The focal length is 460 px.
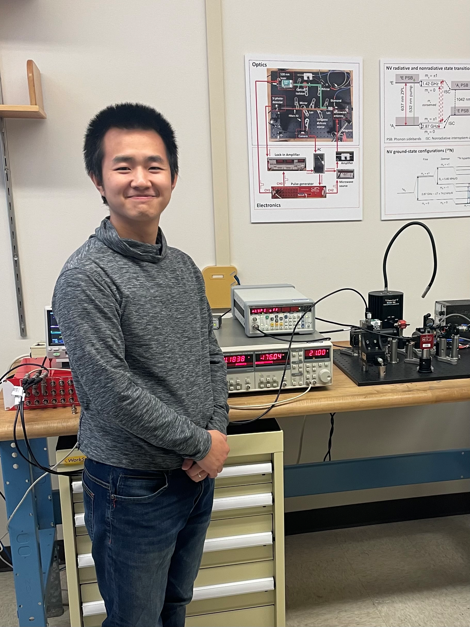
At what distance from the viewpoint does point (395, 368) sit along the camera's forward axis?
1.56 meters

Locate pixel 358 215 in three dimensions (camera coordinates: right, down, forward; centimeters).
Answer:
(55, -43, 202)

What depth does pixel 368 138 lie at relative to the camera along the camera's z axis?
1987 millimetres

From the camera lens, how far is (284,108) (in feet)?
6.23

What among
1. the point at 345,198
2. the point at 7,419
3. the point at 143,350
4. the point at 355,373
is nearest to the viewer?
the point at 143,350

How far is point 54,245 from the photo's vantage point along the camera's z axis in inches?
71.5

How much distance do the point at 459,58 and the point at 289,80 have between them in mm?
783

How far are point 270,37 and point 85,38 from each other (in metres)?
0.72

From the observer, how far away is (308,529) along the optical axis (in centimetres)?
213

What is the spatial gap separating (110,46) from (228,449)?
61.7 inches

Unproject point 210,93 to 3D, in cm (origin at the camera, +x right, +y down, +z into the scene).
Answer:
(-10, -88, 182)

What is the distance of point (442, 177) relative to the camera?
2049mm

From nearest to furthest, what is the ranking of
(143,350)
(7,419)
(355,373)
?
(143,350), (7,419), (355,373)

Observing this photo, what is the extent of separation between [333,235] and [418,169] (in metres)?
0.48

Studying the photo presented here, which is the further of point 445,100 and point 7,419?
point 445,100

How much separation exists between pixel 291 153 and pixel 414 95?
612 mm

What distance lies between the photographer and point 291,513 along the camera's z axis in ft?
6.99

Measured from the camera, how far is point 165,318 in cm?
94

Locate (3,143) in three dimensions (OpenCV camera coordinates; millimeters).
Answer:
(-866, -636, 1708)

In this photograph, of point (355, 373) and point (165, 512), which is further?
point (355, 373)

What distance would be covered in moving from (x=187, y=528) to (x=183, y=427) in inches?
12.9

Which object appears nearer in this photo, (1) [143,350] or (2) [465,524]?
(1) [143,350]

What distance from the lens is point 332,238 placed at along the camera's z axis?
6.63 feet
